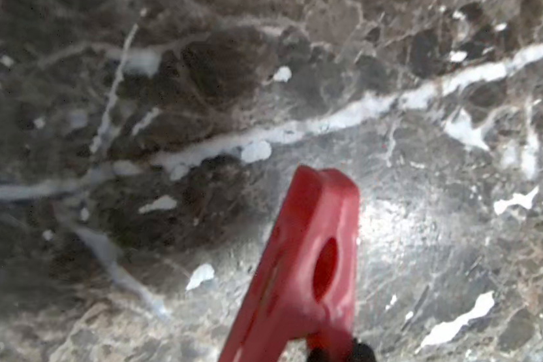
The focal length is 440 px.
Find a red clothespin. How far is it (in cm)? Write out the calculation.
Position in the image: (299, 295)
Endpoints: (239, 309), (349, 354)
Size in the image = sqrt((349 - 239)^2 + (354 - 309)^2) = 119 px
Physical size: about 2.3 cm
Depth = focal length * physical size / size in the image = 440 * 2.3 / 119 = 8.5 cm
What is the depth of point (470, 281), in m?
0.155
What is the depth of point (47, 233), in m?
0.106
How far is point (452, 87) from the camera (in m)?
0.135
